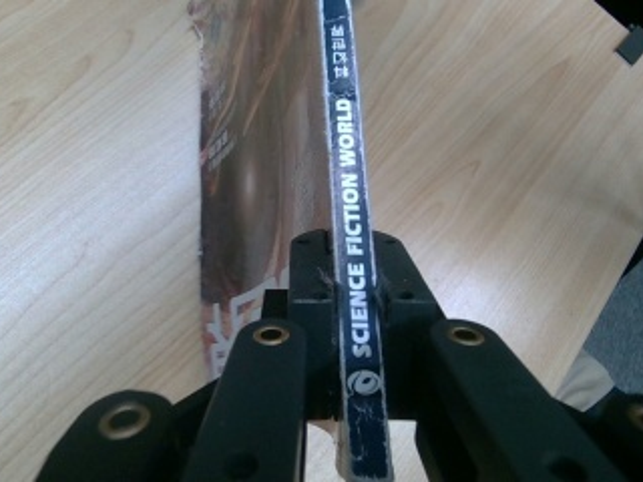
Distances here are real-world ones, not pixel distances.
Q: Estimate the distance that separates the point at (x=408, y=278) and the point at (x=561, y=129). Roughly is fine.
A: Approximately 331 millimeters.
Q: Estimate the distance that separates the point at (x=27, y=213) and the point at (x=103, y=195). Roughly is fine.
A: Approximately 40 millimeters.
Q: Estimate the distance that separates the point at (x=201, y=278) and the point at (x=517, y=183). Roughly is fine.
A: Approximately 235 millimeters.
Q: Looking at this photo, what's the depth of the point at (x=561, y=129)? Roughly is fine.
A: Approximately 354 millimeters.
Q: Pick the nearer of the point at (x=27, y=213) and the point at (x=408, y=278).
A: The point at (x=408, y=278).
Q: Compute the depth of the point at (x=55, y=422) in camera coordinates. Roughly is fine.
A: Approximately 208 millimeters.
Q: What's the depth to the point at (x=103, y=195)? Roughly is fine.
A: Approximately 245 millimeters.
